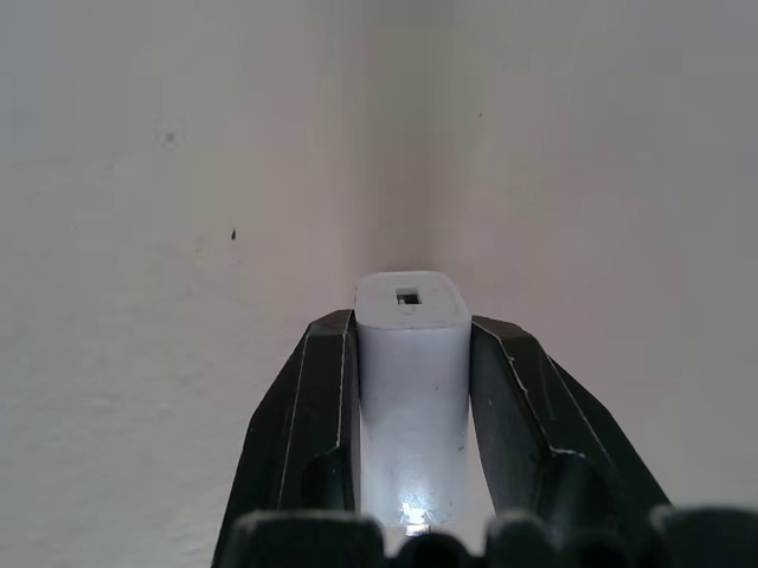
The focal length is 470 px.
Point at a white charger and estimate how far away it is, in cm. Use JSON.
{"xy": [412, 355], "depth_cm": 8.8}
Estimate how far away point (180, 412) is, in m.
0.147
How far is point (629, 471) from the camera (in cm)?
6.1
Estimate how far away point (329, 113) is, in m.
0.126
